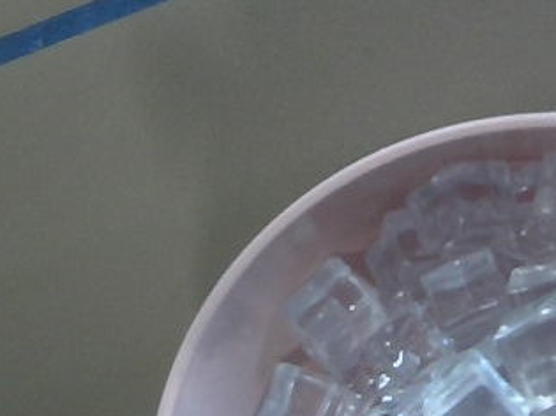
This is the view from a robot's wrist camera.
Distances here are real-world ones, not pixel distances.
The segment joining point (350, 32) and point (452, 43) has a length of 0.037 m.
Point (133, 356) lies at a distance from point (470, 18) of about 0.179 m.
As for point (452, 43) and point (133, 356), the farther away is point (133, 356).
Point (470, 18) has a depth from the camera of 0.276 m.
From where the picture was taken, point (23, 349) is about 0.339 m away.
From the lens, point (549, 288) is about 0.227 m away.
